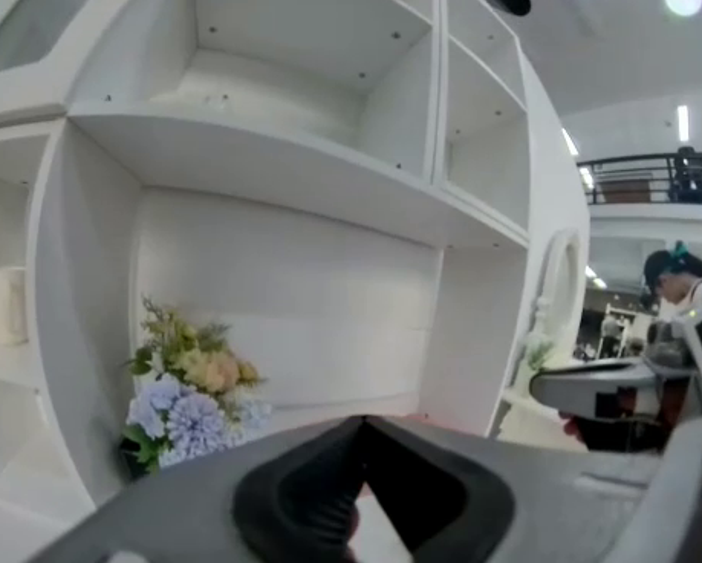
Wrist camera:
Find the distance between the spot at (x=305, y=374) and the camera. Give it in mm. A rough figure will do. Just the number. 469
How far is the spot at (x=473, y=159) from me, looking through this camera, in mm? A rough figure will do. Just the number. 509
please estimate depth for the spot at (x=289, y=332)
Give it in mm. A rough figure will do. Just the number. 449
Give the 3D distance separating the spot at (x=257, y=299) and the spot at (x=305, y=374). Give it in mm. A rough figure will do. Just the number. 192
